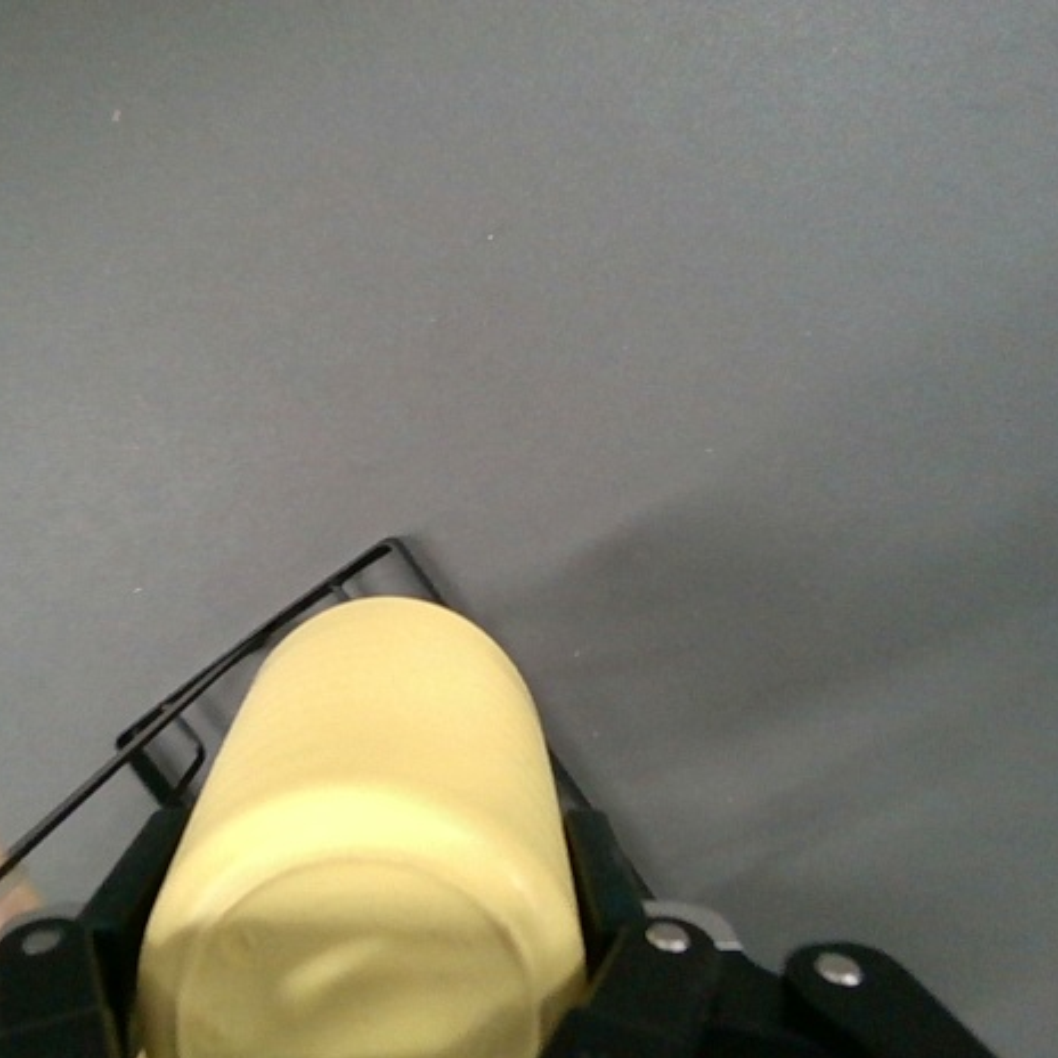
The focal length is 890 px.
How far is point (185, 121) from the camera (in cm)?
30.3
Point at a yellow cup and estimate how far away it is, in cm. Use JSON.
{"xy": [363, 933], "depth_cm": 10.6}
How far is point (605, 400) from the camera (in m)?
0.302
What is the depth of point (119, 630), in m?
0.333
